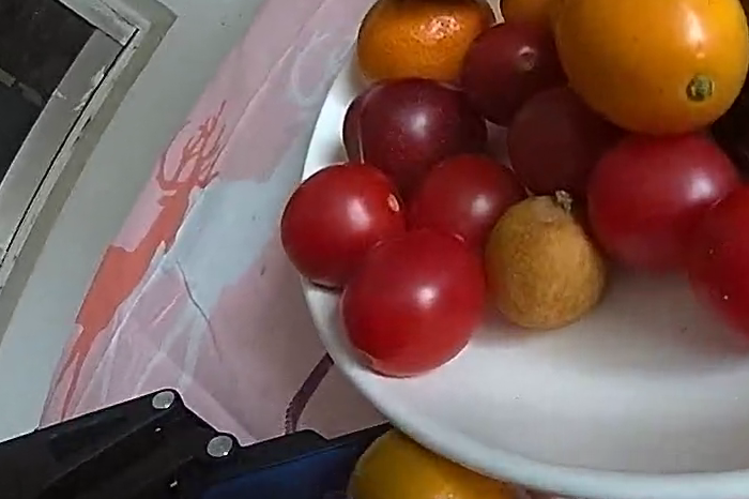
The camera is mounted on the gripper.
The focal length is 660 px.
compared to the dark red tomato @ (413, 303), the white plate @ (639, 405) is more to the right in this shot.
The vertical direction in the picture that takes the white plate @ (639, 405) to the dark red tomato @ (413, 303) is up.
